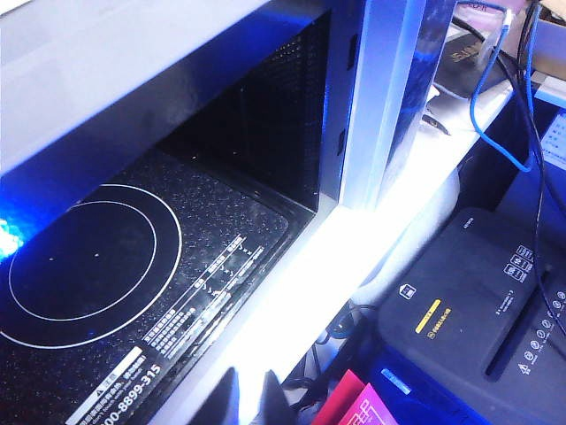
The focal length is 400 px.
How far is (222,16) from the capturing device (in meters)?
0.151

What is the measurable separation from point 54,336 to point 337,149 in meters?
0.264

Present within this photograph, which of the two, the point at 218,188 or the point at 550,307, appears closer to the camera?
the point at 218,188

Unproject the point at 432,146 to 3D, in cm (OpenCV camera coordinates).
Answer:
(17.1, -8.1, 48.6)

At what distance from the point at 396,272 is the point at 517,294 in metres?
0.185

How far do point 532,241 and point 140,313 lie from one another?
25.32 inches

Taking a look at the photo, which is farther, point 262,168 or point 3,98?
point 262,168

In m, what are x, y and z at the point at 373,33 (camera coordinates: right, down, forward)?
(0.053, -0.116, 0.259)

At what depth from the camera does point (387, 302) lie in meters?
0.631

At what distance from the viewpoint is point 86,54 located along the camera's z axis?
13.4 centimetres

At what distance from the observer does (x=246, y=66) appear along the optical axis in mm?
172

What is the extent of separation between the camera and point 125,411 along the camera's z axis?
0.278 m

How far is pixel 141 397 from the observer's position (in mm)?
284

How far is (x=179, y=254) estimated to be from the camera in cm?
34.8

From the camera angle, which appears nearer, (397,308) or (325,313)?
(325,313)

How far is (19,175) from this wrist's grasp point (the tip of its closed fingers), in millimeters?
81

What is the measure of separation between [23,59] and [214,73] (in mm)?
63

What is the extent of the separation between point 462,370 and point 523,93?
396mm

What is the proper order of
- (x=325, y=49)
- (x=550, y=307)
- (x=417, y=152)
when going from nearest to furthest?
(x=325, y=49)
(x=417, y=152)
(x=550, y=307)

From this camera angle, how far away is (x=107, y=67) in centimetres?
12.9

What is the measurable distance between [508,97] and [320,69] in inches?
17.01

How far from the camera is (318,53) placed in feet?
0.782

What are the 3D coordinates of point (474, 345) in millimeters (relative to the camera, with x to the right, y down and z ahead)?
(267, 192, 587)

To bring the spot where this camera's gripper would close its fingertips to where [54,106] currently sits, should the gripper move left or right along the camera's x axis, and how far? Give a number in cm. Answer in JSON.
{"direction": "left", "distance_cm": 5.9}

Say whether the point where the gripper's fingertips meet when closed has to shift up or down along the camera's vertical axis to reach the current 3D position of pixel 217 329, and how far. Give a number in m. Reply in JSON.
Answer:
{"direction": "down", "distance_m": 0.053}

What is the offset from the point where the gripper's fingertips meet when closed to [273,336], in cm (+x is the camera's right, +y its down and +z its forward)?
(-0.5, 6.6, 24.4)

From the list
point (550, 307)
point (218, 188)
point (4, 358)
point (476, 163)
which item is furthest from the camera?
point (476, 163)
